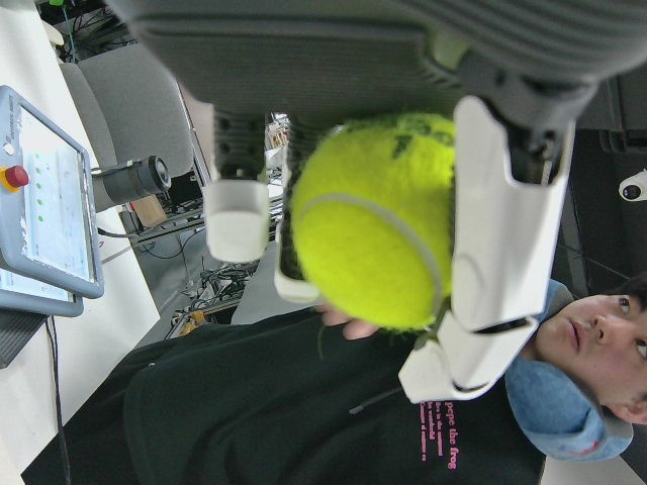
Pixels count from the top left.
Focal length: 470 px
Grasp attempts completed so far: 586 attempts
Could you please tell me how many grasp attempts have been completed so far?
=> So far, 586 grasp attempts have been completed.
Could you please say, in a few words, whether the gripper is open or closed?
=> Closed around an object.
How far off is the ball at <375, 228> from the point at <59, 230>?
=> 25.3 inches
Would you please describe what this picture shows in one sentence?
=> A robotic hand with white fingertips holds a yellow-green tennis ball, while a person in a dark shirt with pink lettering and a blue item around the neck is behind it, near a white table with a tablet-like control panel.
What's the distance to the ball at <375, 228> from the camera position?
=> 3.9 inches
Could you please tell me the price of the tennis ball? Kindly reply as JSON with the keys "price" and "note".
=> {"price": null, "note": "The price can't be determined from the photo."}
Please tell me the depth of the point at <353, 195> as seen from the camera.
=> 3.8 inches
